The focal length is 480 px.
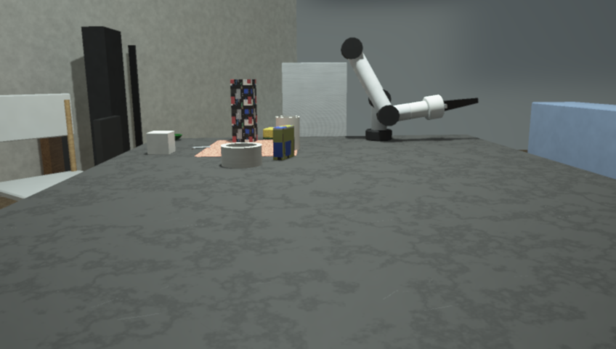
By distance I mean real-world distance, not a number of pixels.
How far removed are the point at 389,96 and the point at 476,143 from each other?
1.027 ft

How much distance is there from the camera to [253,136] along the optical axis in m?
1.564

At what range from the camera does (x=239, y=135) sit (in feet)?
5.072

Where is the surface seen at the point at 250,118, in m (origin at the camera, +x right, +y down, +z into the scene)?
(-0.185, -0.178, 1.529)

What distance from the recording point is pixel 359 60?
153.1 cm

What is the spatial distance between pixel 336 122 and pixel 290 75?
0.357 m

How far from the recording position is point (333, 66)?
2.562m

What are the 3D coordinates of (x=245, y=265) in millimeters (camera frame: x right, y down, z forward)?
(-69, 101, 530)

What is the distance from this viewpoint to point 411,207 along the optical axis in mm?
761

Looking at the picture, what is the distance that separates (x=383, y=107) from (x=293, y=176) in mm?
608

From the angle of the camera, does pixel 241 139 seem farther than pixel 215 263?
Yes

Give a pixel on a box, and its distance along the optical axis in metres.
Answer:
(243, 110), 1.527 metres

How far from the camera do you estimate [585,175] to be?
0.999 m

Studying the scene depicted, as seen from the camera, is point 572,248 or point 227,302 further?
point 572,248

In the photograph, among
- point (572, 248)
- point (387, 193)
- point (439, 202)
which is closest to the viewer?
point (572, 248)

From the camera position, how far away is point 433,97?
154.7 cm

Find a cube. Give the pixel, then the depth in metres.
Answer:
(160,142), 1.317 metres

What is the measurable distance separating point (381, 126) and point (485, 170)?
561mm

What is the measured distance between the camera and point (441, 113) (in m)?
1.541
